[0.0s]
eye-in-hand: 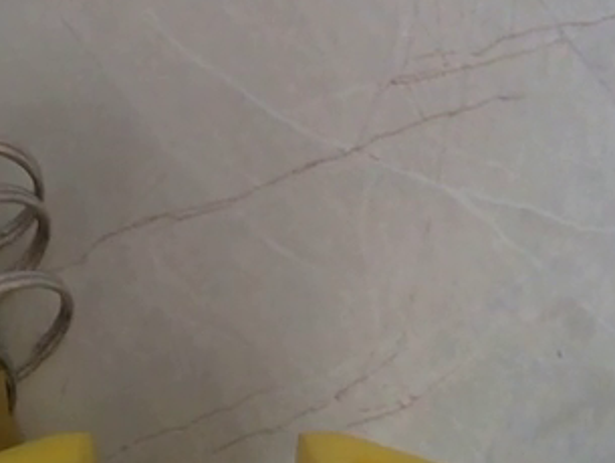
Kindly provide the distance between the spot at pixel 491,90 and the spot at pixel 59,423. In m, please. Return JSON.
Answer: {"estimate_m": 0.076}
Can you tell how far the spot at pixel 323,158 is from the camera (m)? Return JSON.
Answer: {"estimate_m": 0.111}
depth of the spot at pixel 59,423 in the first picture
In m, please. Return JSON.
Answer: {"estimate_m": 0.100}
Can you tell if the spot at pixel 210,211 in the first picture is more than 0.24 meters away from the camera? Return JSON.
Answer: {"estimate": false}
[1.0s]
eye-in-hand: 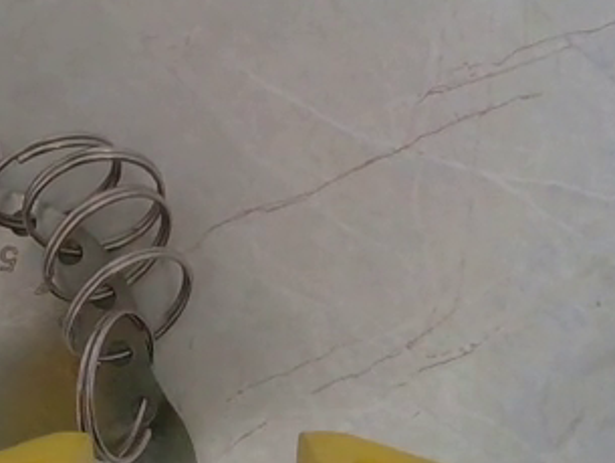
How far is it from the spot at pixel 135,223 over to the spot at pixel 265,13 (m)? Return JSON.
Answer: {"estimate_m": 0.043}
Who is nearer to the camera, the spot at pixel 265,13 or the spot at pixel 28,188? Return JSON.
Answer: {"estimate": "spot at pixel 28,188"}
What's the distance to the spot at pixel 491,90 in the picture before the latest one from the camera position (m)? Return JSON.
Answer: {"estimate_m": 0.119}
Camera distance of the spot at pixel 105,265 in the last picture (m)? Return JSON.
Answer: {"estimate_m": 0.129}
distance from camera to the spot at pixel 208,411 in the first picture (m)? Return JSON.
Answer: {"estimate_m": 0.107}
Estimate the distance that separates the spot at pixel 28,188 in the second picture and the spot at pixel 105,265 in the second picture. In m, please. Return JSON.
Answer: {"estimate_m": 0.020}
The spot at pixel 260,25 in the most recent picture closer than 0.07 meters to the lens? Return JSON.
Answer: {"estimate": false}
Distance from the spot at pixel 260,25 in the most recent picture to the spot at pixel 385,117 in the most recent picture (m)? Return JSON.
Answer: {"estimate_m": 0.027}
